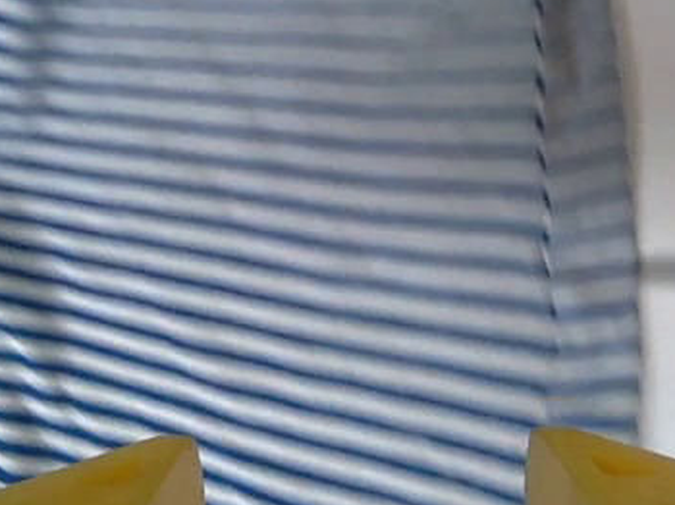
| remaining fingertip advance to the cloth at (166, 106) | 0.159 metres |
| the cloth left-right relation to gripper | left |
